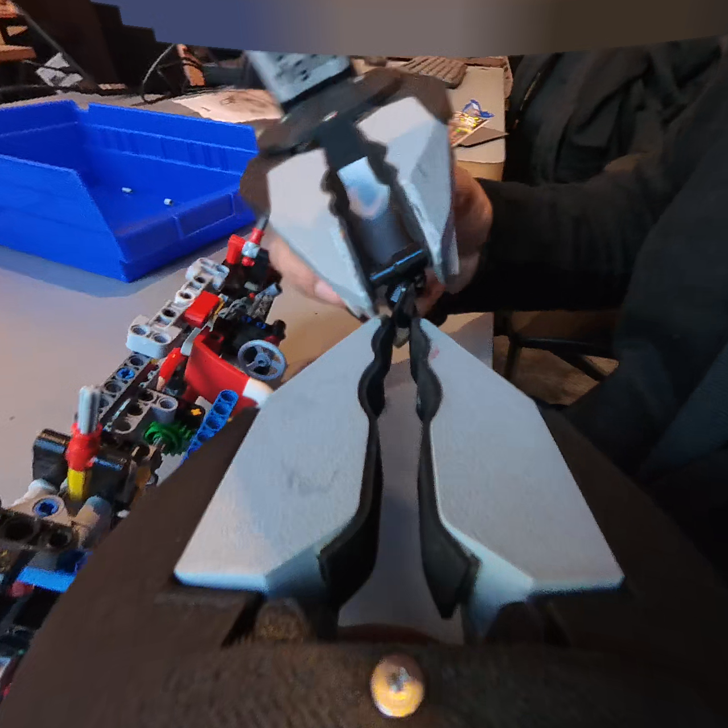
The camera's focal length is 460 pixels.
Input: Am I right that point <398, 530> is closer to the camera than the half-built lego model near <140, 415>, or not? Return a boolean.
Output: False
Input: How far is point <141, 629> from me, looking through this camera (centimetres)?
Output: 6.1 cm.
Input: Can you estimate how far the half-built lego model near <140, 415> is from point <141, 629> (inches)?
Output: 5.0 in.
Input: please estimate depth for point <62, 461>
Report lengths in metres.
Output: 0.143 m.
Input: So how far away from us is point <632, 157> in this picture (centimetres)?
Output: 34.7 cm.
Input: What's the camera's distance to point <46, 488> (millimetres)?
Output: 145 mm.
